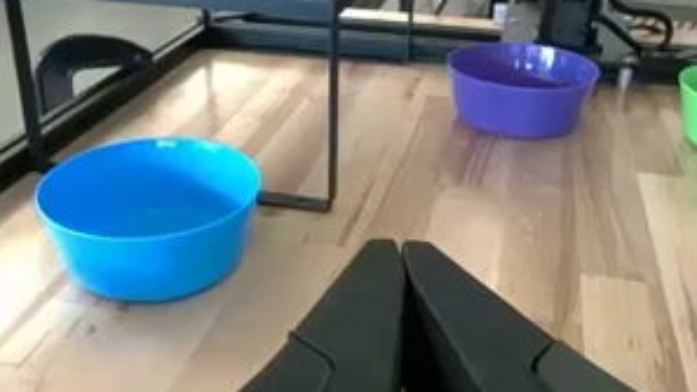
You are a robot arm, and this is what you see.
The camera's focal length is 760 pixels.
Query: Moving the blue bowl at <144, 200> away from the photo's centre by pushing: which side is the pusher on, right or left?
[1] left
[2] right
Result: 2
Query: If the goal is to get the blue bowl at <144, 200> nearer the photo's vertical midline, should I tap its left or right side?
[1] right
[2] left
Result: 2
